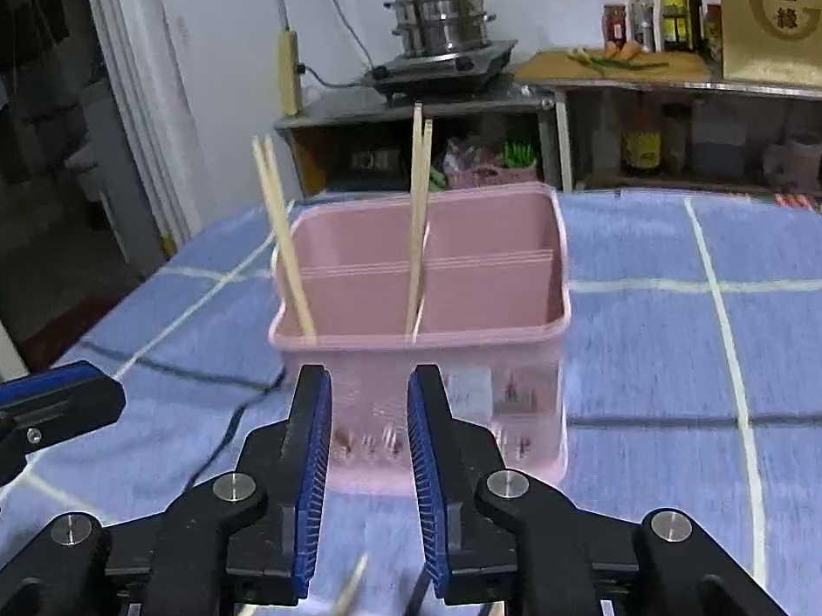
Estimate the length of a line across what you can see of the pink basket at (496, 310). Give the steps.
Real size ~ 13.5 cm
Edges: (281, 354), (567, 329)
Size in pixels = sqrt((567 - 281)**2 + (354 - 329)**2) = 287 px
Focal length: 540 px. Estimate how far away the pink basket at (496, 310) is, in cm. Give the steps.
Depth = focal length * real size / size in pixels = 540 * 13.5 / 287 = 25.4 cm
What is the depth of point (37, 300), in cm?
237.3
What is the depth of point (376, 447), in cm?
28.1
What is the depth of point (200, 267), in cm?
61.7
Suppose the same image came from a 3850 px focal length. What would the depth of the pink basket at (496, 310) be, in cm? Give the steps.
Depth = focal length * real size / size in pixels = 3850 * 13.5 / 287 = 181.1 cm
